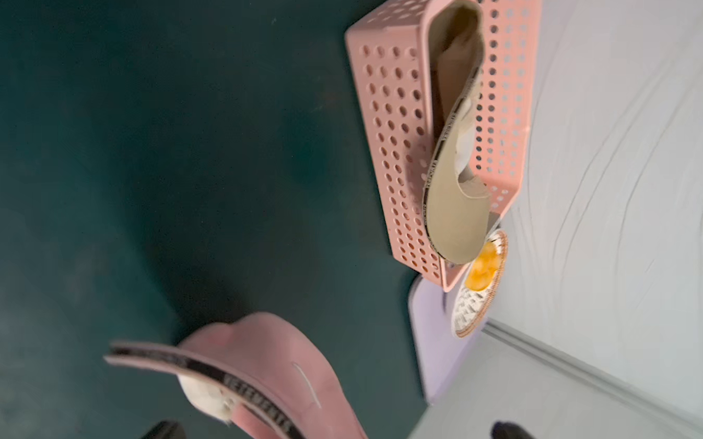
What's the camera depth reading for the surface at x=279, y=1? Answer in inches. The camera is 10.1 inches from the surface at x=279, y=1.
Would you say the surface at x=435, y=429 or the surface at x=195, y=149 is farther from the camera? My answer is the surface at x=435, y=429.
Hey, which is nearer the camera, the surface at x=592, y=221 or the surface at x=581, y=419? The surface at x=592, y=221 is nearer the lens.
